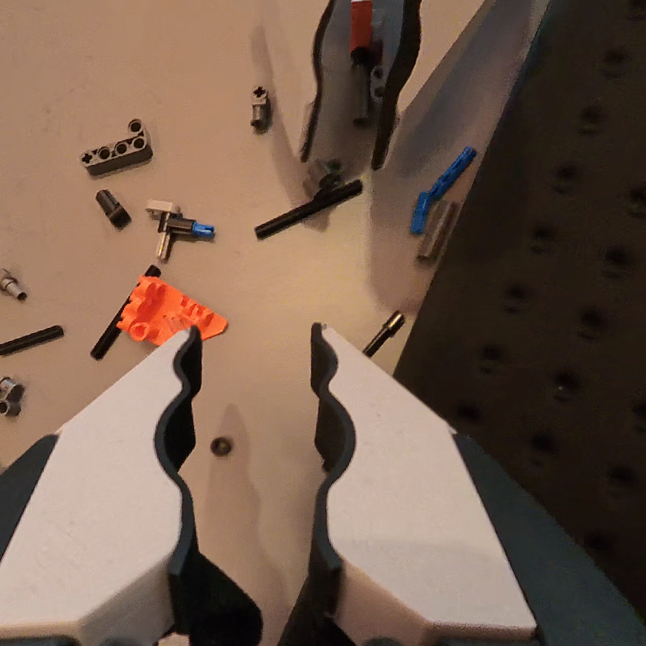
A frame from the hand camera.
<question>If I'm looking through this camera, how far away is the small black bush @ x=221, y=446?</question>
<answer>19.1cm</answer>
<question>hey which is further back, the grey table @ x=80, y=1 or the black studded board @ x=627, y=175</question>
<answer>the grey table</answer>
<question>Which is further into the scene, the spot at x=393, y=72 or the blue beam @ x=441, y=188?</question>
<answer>the blue beam @ x=441, y=188</answer>
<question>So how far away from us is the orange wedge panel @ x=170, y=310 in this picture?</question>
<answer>20.5cm</answer>
